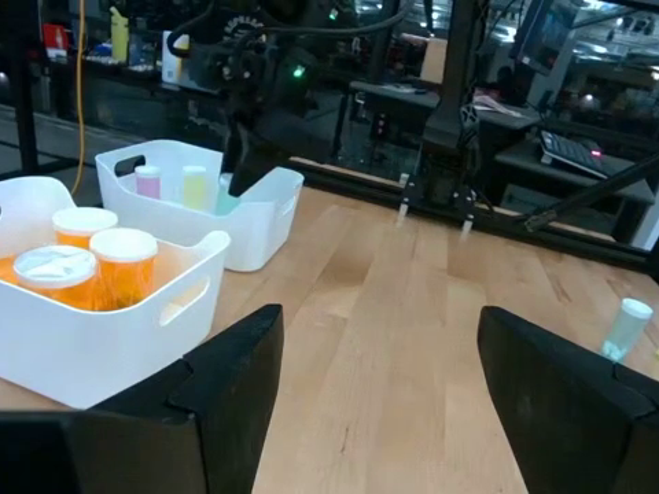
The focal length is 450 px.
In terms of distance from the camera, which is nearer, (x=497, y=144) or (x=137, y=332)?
(x=137, y=332)

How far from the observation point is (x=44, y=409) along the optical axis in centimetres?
27.5

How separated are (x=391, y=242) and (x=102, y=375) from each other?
42.3cm

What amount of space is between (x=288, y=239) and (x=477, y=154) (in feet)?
1.124

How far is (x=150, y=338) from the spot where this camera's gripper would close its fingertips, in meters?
0.214

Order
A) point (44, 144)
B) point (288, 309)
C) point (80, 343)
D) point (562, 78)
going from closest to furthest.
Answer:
point (80, 343) < point (288, 309) < point (562, 78) < point (44, 144)

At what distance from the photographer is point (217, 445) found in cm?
6.8

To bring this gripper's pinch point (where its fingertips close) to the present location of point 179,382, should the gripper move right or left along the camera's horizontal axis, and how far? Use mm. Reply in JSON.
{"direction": "left", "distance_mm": 36}

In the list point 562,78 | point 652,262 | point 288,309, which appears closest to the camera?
point 288,309

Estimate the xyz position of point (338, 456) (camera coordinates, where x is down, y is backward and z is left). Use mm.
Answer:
(134, -281, -6)

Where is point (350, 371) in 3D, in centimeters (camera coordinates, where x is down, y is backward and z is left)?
(10.1, -35.8, -1.7)

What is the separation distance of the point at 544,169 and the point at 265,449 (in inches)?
36.99

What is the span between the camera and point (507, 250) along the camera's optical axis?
672 millimetres

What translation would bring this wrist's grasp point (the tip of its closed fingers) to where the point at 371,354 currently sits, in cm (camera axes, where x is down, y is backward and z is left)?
(7.3, -27.3, -2.3)

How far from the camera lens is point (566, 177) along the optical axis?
0.965 meters

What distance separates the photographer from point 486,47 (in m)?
0.682

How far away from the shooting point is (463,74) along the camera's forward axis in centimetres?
62.6

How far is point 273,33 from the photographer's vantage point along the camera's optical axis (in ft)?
1.275

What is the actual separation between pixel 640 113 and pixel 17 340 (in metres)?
3.139

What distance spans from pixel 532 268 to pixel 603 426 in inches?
24.19

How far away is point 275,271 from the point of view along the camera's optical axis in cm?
48.5

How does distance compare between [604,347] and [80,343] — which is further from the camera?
[604,347]

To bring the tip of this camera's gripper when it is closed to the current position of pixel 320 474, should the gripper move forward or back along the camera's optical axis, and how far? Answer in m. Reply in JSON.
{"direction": "forward", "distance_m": 0.158}

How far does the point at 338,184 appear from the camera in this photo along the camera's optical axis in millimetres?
763

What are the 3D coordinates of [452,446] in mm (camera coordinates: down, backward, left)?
(139, -304, -86)

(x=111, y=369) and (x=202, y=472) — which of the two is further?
(x=111, y=369)

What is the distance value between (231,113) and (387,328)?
0.259 m
